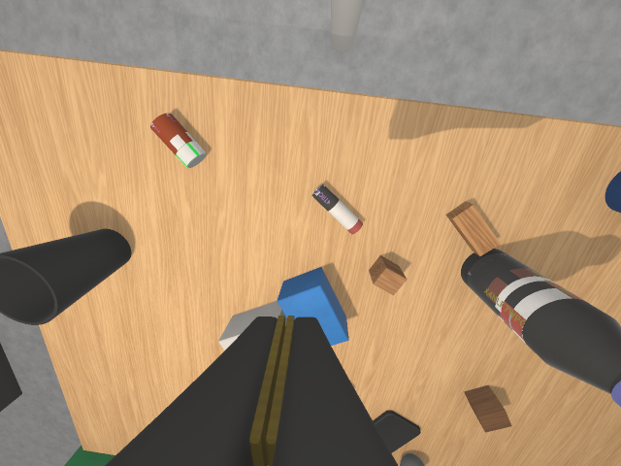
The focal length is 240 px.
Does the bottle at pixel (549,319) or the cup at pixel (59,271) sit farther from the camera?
cup
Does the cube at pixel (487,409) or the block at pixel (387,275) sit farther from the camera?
cube
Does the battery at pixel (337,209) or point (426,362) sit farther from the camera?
point (426,362)
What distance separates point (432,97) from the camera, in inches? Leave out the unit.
36.2
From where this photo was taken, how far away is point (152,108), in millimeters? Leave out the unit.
253
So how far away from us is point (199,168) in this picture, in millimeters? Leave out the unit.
272
